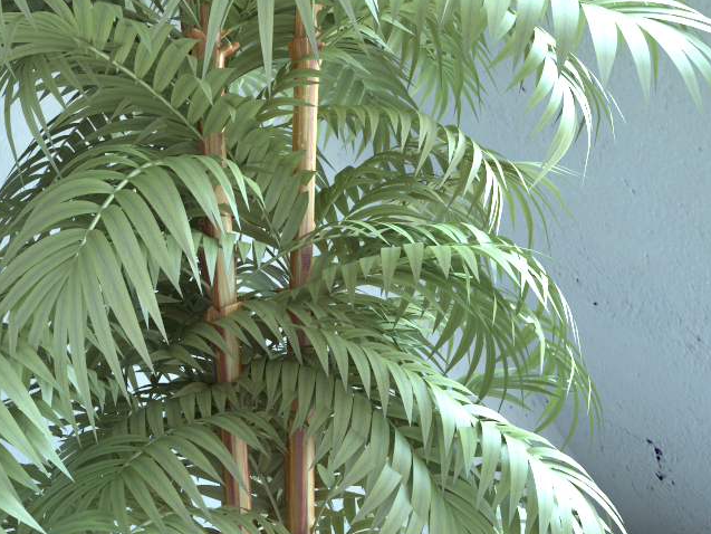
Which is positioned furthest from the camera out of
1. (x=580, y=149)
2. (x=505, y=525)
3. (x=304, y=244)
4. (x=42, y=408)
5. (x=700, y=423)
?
(x=700, y=423)

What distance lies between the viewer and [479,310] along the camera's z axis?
0.96m

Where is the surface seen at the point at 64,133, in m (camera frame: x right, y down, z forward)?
(-0.59, -0.27, 1.96)

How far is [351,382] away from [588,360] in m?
1.68

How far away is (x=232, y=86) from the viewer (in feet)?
4.62

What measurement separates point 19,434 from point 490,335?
1.74 ft

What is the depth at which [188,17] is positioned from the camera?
95 cm

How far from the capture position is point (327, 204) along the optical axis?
1.08 metres

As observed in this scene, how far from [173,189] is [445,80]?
23.6 inches

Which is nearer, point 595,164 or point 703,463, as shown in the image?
point 595,164

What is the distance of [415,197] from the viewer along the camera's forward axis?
1.13 metres

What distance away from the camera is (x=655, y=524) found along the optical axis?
2822 mm

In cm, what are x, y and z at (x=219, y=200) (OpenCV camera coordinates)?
(-13, -6, 92)

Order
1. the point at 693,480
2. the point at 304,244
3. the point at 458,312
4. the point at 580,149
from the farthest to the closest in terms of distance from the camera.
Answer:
the point at 693,480 > the point at 580,149 > the point at 458,312 > the point at 304,244

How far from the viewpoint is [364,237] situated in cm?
99

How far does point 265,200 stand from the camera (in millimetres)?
957

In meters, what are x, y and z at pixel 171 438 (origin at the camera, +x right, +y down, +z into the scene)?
(-0.15, 0.14, 0.82)

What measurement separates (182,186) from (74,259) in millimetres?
237

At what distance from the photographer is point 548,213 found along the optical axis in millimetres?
2166

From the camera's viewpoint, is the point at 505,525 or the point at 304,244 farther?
the point at 304,244

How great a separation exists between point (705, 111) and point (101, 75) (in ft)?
3.92

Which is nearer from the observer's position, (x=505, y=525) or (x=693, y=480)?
(x=505, y=525)

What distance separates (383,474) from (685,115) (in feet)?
3.84
